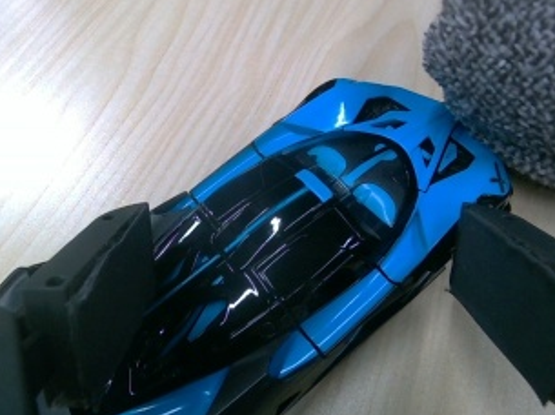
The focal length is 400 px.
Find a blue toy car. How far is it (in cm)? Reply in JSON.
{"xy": [304, 242], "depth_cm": 9.4}
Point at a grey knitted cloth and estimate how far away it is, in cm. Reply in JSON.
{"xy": [537, 48], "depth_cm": 9.0}
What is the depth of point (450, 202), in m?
0.105
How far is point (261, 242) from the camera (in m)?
0.094
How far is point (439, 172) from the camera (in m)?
0.112
